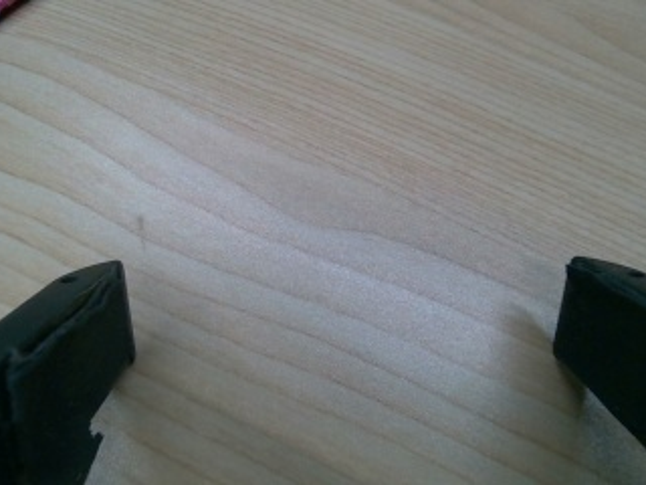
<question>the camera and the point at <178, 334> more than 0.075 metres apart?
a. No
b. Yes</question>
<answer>b. Yes</answer>
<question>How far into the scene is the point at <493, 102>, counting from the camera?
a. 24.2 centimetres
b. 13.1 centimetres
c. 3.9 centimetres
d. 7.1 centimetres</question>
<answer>b. 13.1 centimetres</answer>
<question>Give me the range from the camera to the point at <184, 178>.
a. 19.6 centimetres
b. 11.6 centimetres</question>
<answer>b. 11.6 centimetres</answer>
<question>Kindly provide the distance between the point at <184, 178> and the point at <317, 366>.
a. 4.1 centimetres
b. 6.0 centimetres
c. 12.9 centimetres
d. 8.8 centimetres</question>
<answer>b. 6.0 centimetres</answer>
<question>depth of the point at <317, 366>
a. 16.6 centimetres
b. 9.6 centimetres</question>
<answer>b. 9.6 centimetres</answer>
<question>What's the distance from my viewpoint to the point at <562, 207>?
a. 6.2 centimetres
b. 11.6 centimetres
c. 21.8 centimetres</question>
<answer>b. 11.6 centimetres</answer>
